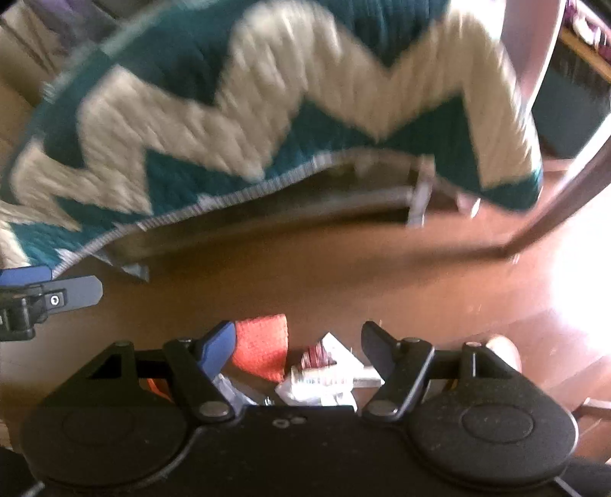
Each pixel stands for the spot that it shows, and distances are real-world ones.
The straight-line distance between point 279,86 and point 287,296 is 0.34 m.
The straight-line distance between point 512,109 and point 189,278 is 0.56 m.
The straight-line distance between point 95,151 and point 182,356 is 0.23 m.
